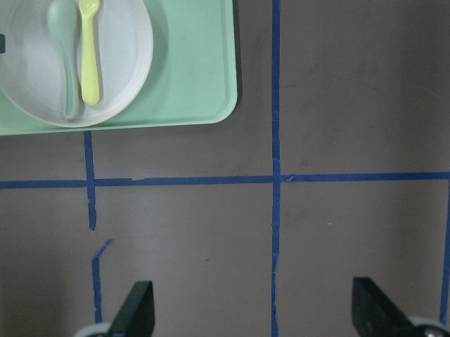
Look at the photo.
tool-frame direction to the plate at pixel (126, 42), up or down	up
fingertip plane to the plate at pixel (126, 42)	10.4 inches
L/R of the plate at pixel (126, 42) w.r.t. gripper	left
